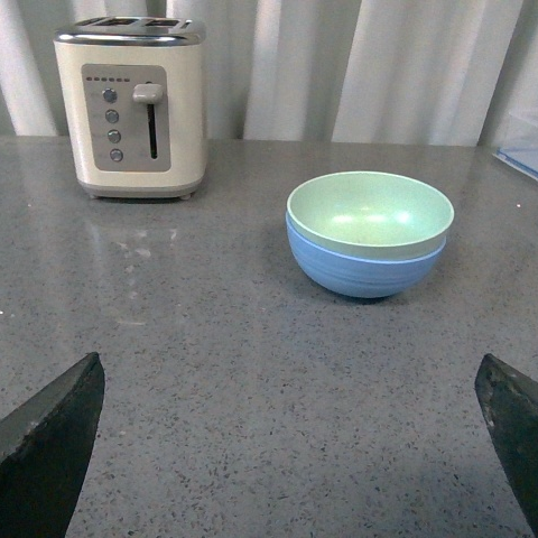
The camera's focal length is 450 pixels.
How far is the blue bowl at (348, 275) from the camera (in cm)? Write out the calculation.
Physical span ≈ 10.9 cm
Edges: (293, 251), (426, 273)
Span in the image = √((426 - 293)² + (273 - 251)²) = 135 px
Distance from the camera = focal length · physical span / span in the image = 450 · 10.9 / 135 = 36.3 cm
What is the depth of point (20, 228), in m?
0.468
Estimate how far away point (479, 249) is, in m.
0.466
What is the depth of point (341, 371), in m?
0.307
